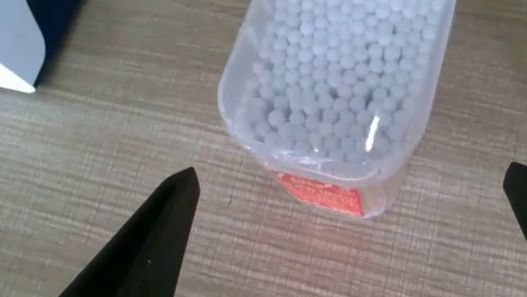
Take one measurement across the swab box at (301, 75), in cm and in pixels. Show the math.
Actual size ≈ 6.0 cm
Edge pixels: (230, 58), (432, 107)
Size in the image = √((432 − 230)² + (107 − 58)²) = 208 px
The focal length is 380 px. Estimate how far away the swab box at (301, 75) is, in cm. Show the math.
Distance from the camera = focal length × actual size ÷ size in the image = 380 × 6.0 ÷ 208 = 11.0 cm
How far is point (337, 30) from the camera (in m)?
0.11
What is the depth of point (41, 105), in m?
0.20
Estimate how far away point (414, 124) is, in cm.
10.7
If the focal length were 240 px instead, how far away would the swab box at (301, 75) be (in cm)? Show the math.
Distance from the camera = focal length × actual size ÷ size in the image = 240 × 6.0 ÷ 208 = 6.9 cm
